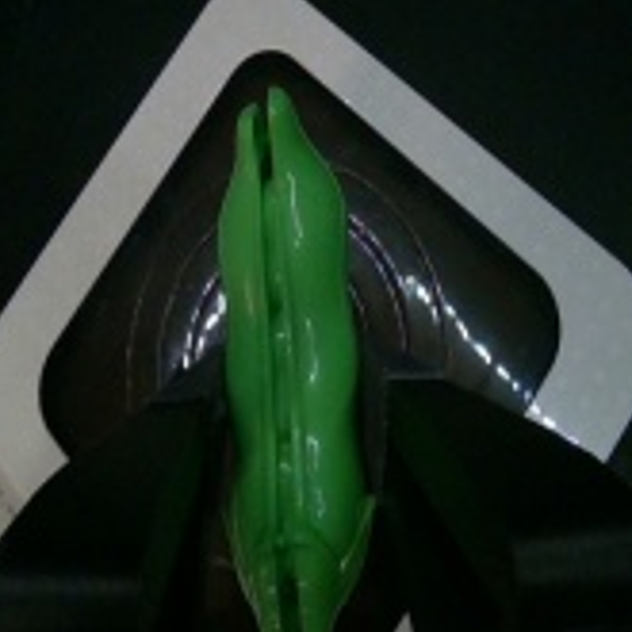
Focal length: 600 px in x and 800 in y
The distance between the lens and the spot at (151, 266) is 18 cm.
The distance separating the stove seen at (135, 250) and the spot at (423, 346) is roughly 9 cm.
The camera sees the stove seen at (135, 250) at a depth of 18 cm.
